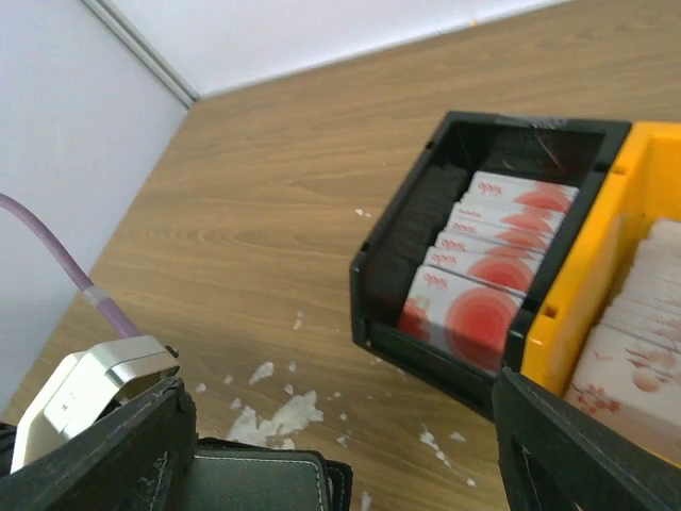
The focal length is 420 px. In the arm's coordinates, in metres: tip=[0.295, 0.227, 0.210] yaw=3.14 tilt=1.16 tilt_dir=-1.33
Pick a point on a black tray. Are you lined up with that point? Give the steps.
Black tray: at (566, 151)
Where the gripper would land if lowered vertically: (510, 495)
Error right in the picture: about 0.090 m
Error up in the picture: about 0.181 m
Picture right, in the arm's axes = (cos(yaw), sin(yaw)) = (cos(3.14), sin(3.14)) = (-1.000, 0.002)
Picture up, in the arm's axes = (-sin(yaw), cos(yaw)) = (-0.002, -1.000)
Move = error right * picture right + error up * picture up = 0.090 * (-1.000, 0.002) + 0.181 * (-0.002, -1.000) = (-0.090, -0.181) m
Target = tip + move = (0.295, 0.227) + (-0.090, -0.181) = (0.205, 0.046) m
Length of the move = sqrt((-0.090)^2 + (-0.181)^2) = 0.202 m
Lined up (within 0.02 m)? 0.202 >= 0.02, so no
